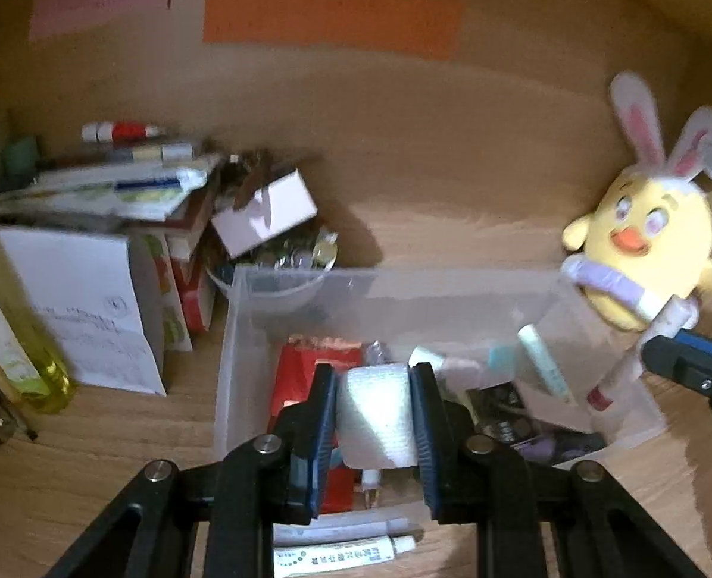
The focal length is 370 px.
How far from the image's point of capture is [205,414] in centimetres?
23.1

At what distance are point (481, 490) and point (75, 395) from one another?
11.53 inches

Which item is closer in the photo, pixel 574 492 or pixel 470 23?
pixel 574 492

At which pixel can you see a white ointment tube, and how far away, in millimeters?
(340, 552), 160 millimeters

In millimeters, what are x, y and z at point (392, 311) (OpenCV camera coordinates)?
(27, 17, 272)

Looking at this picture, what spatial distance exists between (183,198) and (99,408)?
0.562 ft

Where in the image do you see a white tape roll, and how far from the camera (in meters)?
[376,416], 0.105 meters

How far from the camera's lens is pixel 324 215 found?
0.341m

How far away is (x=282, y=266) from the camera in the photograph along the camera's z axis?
0.269 meters

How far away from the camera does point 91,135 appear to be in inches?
9.22

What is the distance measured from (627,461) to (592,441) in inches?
2.68

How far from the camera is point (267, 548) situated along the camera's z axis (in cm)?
5.2

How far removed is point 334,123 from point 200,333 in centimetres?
20.8

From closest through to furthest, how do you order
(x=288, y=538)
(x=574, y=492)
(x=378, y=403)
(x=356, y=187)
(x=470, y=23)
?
(x=574, y=492)
(x=378, y=403)
(x=288, y=538)
(x=470, y=23)
(x=356, y=187)

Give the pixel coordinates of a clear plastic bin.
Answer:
(399,285)

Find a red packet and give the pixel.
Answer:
(311,368)

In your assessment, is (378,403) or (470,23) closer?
(378,403)

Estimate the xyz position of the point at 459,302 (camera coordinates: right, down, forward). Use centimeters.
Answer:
(8.0, 1.1, 27.6)

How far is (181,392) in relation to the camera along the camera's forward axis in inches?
9.48

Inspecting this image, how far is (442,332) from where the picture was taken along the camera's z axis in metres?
0.295

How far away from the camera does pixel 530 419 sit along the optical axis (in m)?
0.217
